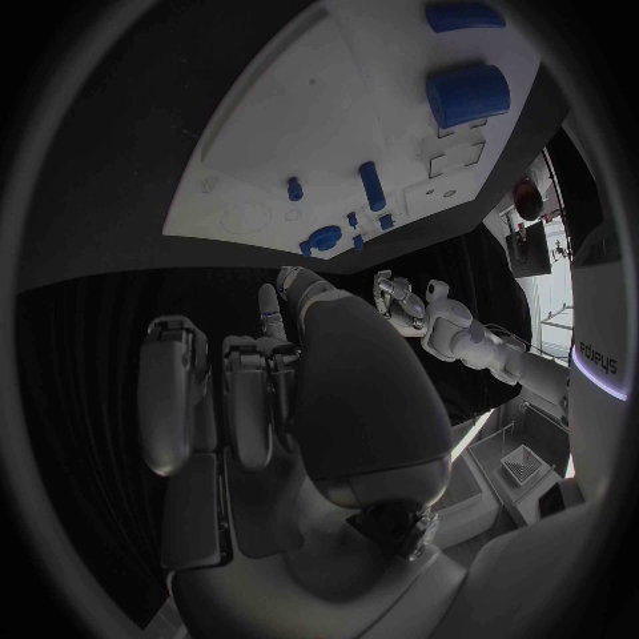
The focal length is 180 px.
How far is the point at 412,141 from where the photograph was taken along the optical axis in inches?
5.22

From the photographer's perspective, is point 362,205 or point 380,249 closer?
point 362,205

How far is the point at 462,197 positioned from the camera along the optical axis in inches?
9.55

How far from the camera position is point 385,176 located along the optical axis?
18.7cm

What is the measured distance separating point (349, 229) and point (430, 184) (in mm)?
165

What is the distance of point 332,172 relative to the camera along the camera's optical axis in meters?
0.147

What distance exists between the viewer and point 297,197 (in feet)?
0.479

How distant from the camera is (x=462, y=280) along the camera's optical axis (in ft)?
3.686

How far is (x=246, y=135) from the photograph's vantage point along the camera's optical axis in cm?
8.7

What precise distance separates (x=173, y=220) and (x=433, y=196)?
370 mm

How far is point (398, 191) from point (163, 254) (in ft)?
1.157

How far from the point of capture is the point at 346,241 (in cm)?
39.1

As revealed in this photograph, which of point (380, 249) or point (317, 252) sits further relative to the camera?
point (380, 249)

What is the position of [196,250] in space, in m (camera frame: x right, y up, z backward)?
(-0.179, 0.083, -0.229)

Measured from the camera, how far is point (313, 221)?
0.263 meters

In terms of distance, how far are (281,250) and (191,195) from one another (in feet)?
0.733

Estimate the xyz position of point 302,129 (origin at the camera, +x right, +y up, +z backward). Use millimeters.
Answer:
(-8, 104, -96)

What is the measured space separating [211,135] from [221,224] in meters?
0.113

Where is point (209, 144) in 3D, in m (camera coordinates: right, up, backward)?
(-0.072, 0.096, -0.087)

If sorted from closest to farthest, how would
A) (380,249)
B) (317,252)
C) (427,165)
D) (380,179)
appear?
1. (427,165)
2. (380,179)
3. (317,252)
4. (380,249)

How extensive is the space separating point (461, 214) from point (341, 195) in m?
0.404

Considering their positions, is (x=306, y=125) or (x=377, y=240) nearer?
(x=306, y=125)

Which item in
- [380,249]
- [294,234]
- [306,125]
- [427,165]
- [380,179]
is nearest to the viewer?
[306,125]
